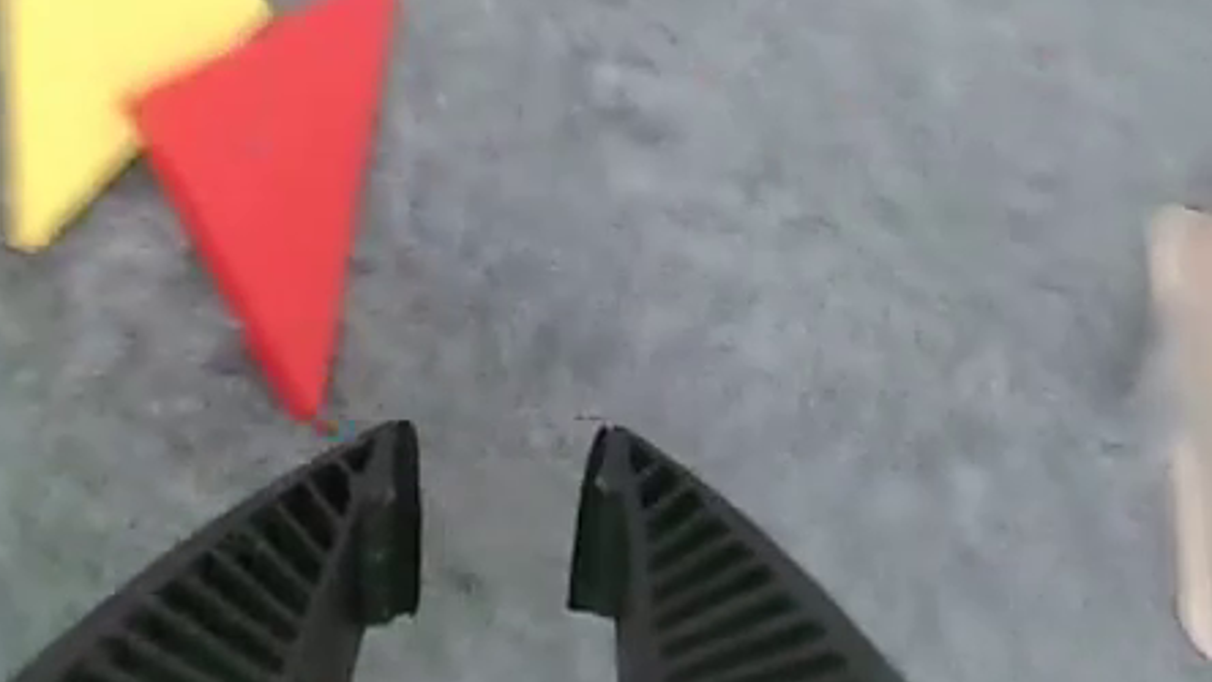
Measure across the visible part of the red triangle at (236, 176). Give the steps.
Real size ≈ 4.3 cm
Opposite edges: (152, 162), (362, 199)
Size in pixels = √((362 - 152)² + (199 - 162)²) = 213 px
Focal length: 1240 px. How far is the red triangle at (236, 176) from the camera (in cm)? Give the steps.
Distance = focal length × real size / size in pixels = 1240 × 4.3 / 213 = 25.0 cm
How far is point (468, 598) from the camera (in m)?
0.256
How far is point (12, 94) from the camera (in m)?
0.219
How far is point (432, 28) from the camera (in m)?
0.275
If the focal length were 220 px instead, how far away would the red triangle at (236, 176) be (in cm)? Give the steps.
Distance = focal length × real size / size in pixels = 220 × 4.3 / 213 = 4.4 cm
